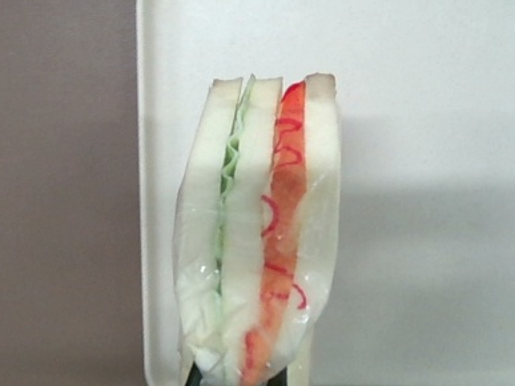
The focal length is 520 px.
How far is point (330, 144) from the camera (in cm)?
14.5
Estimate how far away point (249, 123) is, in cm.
15.1
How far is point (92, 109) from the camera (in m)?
0.283
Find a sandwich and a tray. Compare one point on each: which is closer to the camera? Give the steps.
Sandwich: at (252, 224), depth ≈ 13.2 cm
Tray: at (493, 172), depth ≈ 29.0 cm
Comparison: 13.2 < 29.0
Closer to the camera: sandwich
